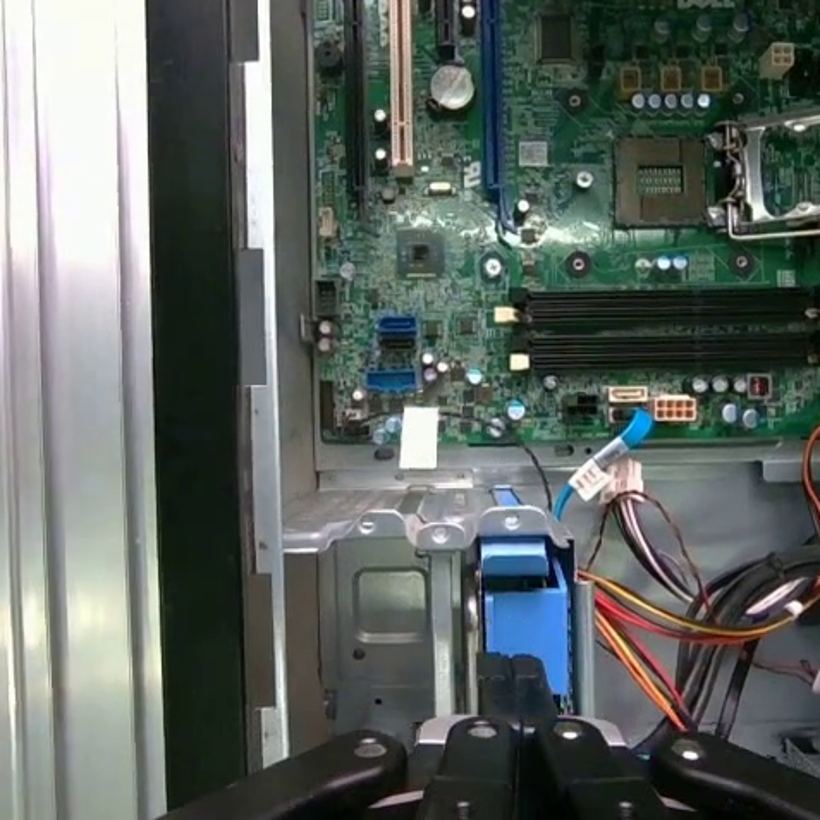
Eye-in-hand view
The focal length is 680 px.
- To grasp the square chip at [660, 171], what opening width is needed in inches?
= 1.6
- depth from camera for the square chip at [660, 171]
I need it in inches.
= 12.3
